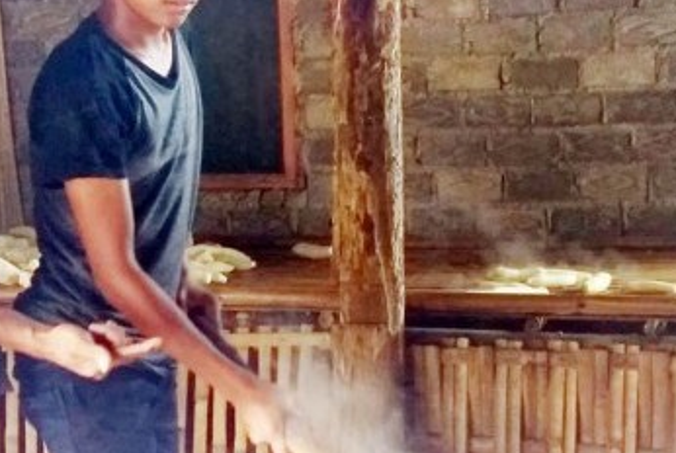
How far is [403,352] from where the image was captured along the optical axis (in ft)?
14.2

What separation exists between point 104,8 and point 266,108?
4.03 meters

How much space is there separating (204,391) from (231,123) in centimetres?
215

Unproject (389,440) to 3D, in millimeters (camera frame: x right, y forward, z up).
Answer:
(209, 4387, -853)

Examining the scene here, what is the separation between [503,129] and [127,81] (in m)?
4.02

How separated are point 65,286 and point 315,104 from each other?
13.0 ft

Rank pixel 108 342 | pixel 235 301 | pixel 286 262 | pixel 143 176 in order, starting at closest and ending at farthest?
1. pixel 108 342
2. pixel 143 176
3. pixel 235 301
4. pixel 286 262

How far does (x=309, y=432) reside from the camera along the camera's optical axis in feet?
7.36

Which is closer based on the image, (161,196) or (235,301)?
(161,196)

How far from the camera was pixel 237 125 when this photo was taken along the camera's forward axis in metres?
6.69

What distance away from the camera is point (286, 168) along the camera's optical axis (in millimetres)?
6611

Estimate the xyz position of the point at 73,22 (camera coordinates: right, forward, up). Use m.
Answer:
(-1.58, 6.84, 1.23)

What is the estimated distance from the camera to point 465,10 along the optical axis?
6237 mm

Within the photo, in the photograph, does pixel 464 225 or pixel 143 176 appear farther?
pixel 464 225

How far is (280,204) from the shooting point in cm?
665

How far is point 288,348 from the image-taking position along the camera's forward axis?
483cm

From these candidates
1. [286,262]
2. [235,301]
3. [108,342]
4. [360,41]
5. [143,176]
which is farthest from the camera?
[286,262]

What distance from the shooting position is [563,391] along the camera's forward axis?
4363 mm

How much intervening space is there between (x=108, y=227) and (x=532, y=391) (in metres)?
2.47

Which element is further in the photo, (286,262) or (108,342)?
(286,262)

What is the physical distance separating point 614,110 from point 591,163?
1.06ft

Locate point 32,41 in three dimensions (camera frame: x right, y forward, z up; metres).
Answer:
(-1.83, 6.89, 1.11)

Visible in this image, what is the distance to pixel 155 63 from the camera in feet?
8.62
